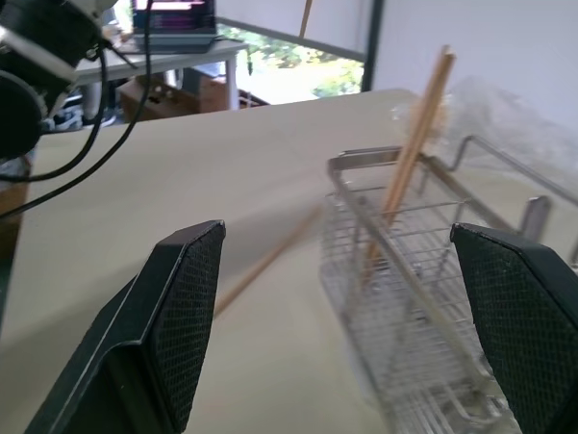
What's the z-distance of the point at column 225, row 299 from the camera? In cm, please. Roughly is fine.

It's about 37cm away.

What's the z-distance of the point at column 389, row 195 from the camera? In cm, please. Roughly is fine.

It's about 33cm away.

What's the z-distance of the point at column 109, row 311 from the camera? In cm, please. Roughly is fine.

It's about 6cm away.

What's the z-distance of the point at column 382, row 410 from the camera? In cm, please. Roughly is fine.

It's about 28cm away.

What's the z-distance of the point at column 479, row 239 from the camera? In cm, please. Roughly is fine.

It's about 9cm away.

